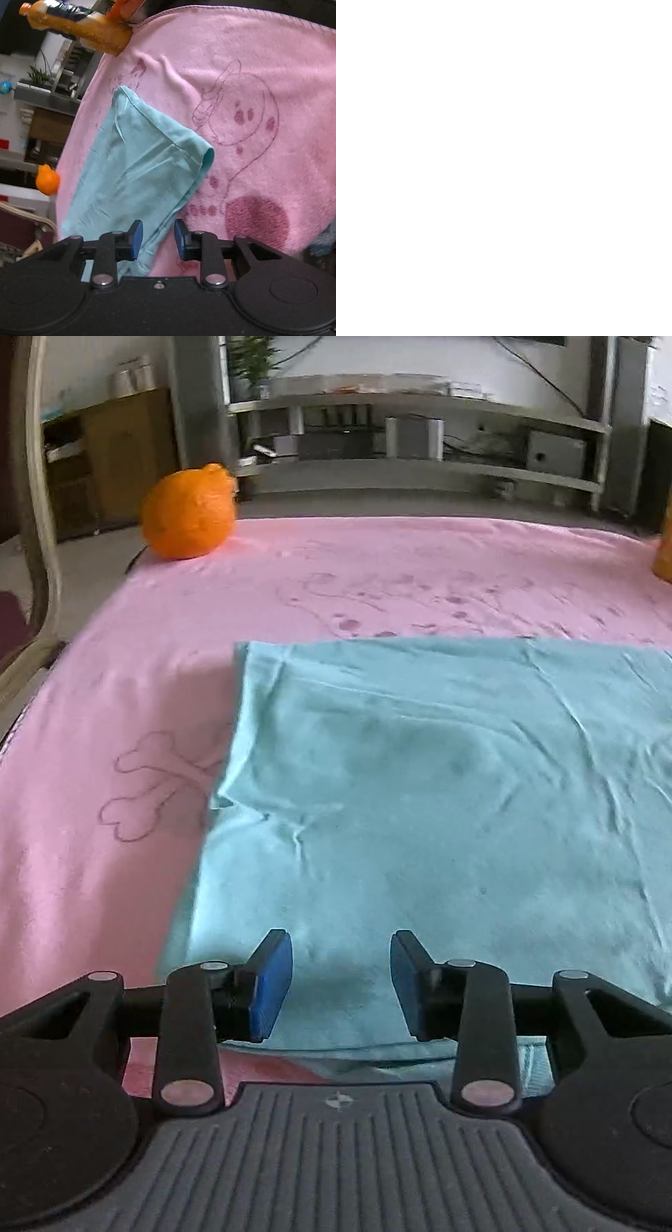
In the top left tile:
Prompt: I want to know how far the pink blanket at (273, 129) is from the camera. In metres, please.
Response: About 0.13 metres.

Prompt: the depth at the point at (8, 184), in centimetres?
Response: About 296 centimetres.

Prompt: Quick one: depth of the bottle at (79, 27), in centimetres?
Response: About 31 centimetres.

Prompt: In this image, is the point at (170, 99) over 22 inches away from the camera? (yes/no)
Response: No.

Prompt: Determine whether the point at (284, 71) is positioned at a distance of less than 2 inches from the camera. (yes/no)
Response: No.

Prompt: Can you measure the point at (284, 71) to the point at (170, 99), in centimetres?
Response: About 14 centimetres.

